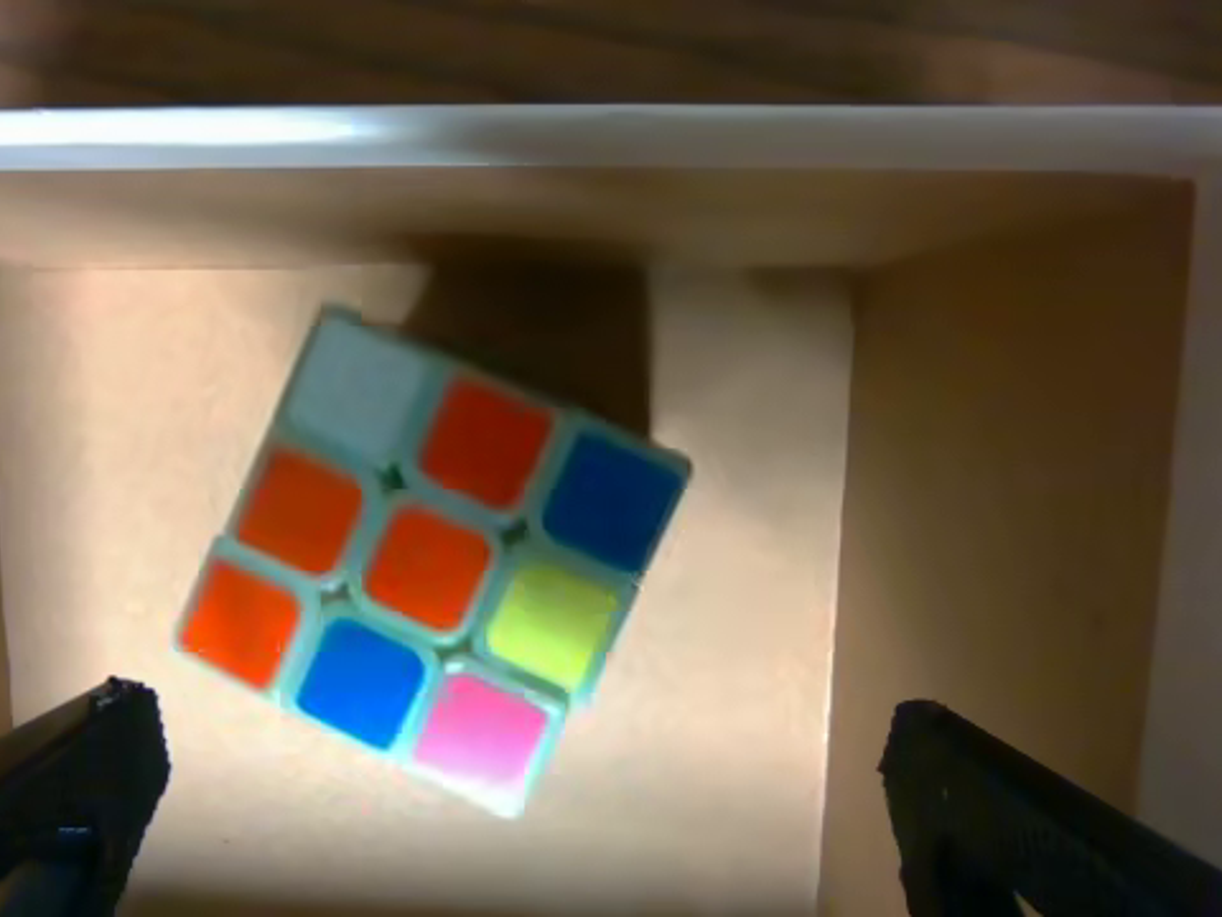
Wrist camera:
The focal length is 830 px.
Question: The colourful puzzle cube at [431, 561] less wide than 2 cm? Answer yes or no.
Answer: No.

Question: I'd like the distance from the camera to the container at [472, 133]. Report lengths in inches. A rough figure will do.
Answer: The container at [472, 133] sits about 3 in away.

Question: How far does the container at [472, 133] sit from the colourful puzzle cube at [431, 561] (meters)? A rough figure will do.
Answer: The distance is about 0.06 m.

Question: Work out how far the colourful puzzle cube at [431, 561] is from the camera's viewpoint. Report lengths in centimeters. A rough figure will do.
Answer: It's about 11 cm away.

